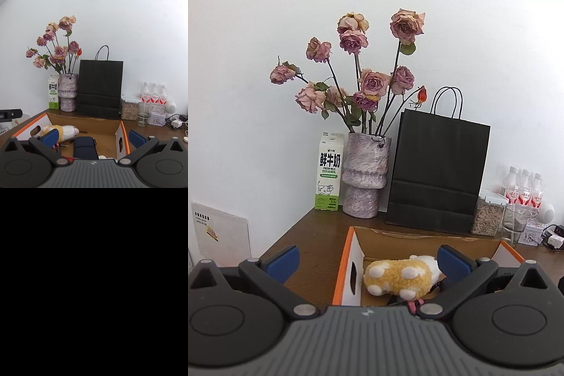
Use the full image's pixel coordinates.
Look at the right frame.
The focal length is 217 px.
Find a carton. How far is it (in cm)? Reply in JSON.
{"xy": [329, 173], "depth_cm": 61.9}
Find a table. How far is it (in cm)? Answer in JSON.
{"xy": [315, 243], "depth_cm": 45.2}
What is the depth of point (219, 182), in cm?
79.9
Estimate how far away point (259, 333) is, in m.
0.04
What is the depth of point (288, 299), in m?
0.06
